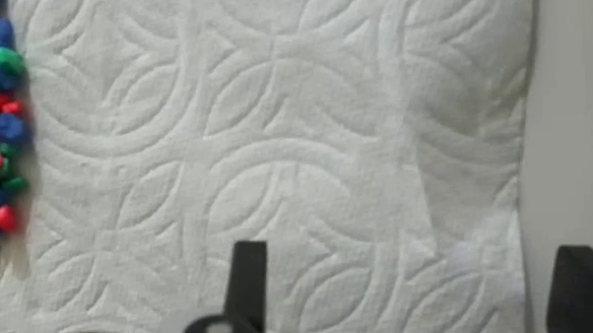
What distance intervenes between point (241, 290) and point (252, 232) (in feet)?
0.195

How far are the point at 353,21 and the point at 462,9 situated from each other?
2.6 centimetres

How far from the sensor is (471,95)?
0.601 feet

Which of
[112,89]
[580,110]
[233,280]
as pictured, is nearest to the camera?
[233,280]

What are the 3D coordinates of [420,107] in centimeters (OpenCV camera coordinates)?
(3.0, -1.4, 18.6)

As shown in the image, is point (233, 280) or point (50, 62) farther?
point (50, 62)

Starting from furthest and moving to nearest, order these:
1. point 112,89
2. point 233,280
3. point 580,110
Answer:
point 112,89, point 580,110, point 233,280

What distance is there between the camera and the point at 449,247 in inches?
7.27

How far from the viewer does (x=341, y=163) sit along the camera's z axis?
0.190m

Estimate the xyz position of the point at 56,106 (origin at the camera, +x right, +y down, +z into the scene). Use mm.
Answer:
(-67, -17, 206)

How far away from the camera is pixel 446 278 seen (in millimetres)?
185

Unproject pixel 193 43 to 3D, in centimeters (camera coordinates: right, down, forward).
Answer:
(-2.7, -3.2, 19.7)

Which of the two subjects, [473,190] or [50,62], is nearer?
[473,190]

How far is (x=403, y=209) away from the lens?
18.7cm

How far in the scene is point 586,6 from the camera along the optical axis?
17.8 centimetres

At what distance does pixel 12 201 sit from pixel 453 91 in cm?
12.4

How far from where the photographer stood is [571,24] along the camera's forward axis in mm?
179

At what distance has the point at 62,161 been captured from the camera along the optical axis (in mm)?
206

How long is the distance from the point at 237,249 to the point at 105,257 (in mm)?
65

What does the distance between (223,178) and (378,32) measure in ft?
0.177

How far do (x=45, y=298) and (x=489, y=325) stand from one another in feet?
0.399

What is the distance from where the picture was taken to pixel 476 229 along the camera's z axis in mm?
184

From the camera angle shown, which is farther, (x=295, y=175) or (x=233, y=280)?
(x=295, y=175)
